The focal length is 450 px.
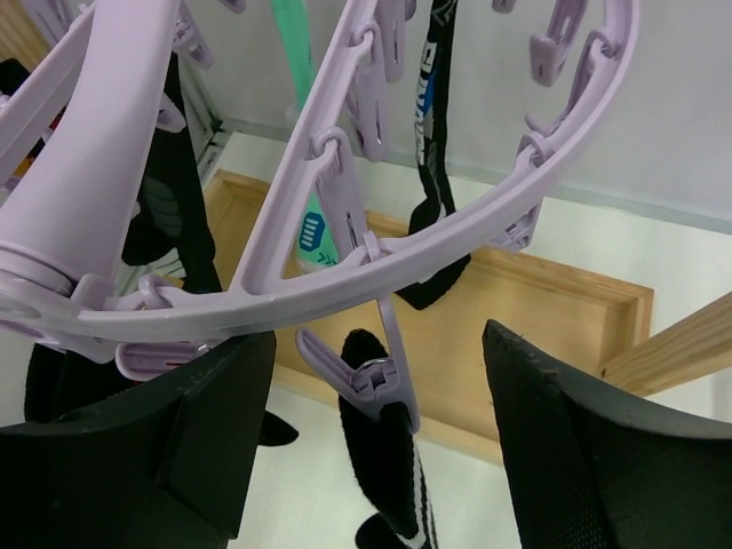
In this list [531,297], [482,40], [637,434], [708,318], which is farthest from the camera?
[531,297]

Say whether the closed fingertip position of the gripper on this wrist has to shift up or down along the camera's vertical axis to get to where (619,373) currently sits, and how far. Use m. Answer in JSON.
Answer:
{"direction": "down", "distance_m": 0.080}

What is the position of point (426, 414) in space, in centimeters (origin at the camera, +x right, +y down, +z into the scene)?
(6.1, 15.7, 50.4)

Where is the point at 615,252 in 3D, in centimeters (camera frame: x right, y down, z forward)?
(32.2, -3.0, 58.6)

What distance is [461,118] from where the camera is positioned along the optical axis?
59.3cm

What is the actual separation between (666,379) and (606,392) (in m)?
0.35

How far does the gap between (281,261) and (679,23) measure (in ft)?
1.60

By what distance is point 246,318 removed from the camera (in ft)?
0.39

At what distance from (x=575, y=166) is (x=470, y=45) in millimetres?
229

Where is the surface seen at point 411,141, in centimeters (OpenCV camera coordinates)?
(5.8, -19.7, 65.7)

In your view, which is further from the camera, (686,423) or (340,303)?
(340,303)

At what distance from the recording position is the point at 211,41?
0.60 meters

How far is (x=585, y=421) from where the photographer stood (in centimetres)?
7.5

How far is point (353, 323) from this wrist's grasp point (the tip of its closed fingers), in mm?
406

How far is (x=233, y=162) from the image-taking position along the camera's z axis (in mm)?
680

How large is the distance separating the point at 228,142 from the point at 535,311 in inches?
20.47

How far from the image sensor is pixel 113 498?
0.208 ft

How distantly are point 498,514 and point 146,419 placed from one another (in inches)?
18.83

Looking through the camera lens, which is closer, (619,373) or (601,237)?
(619,373)

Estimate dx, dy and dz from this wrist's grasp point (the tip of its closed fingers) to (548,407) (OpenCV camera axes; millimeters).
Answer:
(36, 8, -57)

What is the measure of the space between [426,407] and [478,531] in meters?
0.13

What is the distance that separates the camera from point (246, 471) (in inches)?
4.78

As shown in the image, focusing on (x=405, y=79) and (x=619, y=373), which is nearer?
(x=619, y=373)

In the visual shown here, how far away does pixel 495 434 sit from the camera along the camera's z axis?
1.606ft

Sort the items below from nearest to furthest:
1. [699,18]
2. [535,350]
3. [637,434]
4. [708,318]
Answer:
[637,434] → [535,350] → [708,318] → [699,18]

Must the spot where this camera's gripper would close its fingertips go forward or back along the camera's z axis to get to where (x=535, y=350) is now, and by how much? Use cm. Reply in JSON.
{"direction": "back", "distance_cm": 3.4}

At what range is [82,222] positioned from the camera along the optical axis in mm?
139
